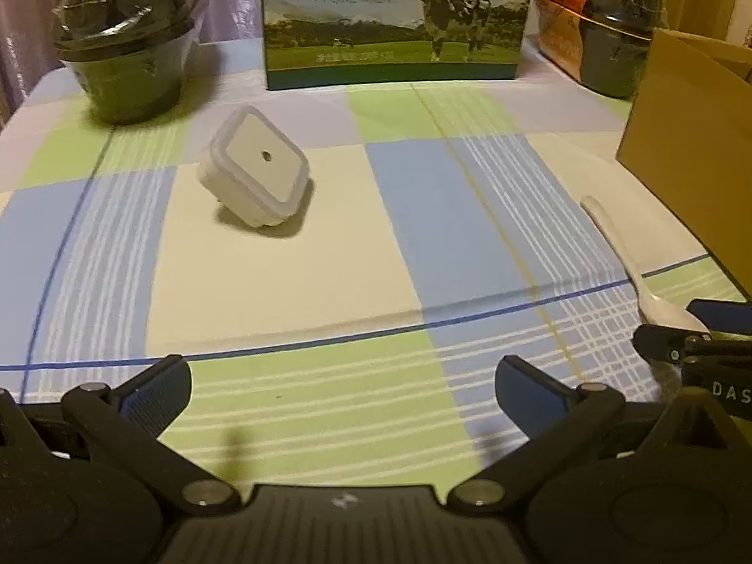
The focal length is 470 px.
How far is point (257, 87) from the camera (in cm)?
43.0
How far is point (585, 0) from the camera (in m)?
0.410
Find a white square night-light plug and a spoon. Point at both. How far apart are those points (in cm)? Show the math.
White square night-light plug: pixel (257, 178), depth: about 26.1 cm
Spoon: pixel (628, 262), depth: about 26.9 cm
Gap in the image plane: about 24.4 cm
Depth gap = 26.9 - 26.1 = 0.8 cm
Straight-line distance = sqrt(gap in the image plane^2 + depth gap^2) = sqrt(24.4^2 + 0.8^2) = 24.4 cm
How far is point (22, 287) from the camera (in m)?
0.239
